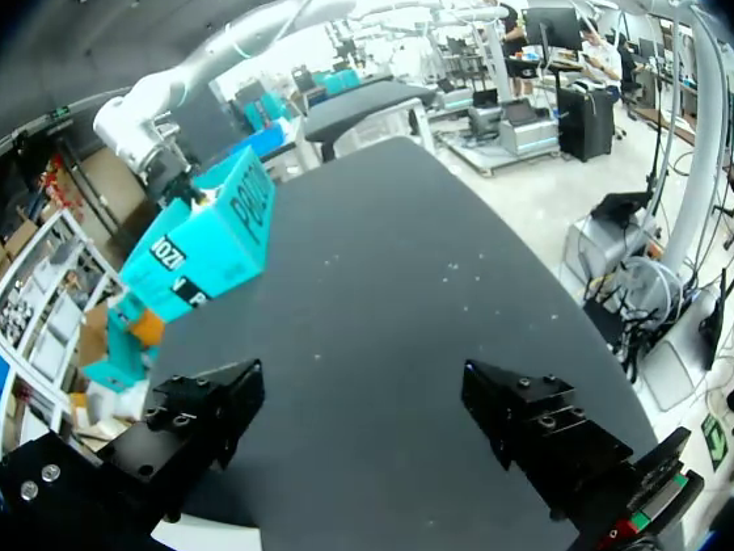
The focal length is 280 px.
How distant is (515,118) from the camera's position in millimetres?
1467

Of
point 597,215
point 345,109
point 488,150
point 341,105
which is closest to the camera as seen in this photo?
point 597,215

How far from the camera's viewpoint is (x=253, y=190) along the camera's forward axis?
0.565 meters

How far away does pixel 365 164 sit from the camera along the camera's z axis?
0.656 m

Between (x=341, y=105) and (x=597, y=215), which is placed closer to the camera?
(x=597, y=215)

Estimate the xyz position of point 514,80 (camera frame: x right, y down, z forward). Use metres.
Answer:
(1.146, -1.484, 1.515)

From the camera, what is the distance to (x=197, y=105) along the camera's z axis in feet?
4.062

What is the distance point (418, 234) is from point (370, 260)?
82 millimetres

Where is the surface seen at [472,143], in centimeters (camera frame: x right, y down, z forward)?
(85.1, -104.9, 193.2)

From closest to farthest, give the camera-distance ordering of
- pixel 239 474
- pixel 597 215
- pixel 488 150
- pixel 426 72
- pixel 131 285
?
1. pixel 239 474
2. pixel 131 285
3. pixel 597 215
4. pixel 488 150
5. pixel 426 72

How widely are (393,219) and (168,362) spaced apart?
0.488m

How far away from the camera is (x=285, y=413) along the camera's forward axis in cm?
27.5

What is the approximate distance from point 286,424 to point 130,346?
1.692m

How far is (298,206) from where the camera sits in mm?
614

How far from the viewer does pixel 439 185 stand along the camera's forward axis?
1.567 ft

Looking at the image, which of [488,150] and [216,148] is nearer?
[216,148]

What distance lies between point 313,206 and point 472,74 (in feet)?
12.539

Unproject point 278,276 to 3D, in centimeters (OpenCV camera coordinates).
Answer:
(-14.9, 0.2, 45.1)

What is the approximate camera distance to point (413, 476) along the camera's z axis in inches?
7.53

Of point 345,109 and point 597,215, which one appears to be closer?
point 597,215

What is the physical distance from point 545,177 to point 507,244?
5.420 ft

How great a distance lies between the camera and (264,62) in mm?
3670

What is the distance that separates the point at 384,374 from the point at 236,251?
31.8cm
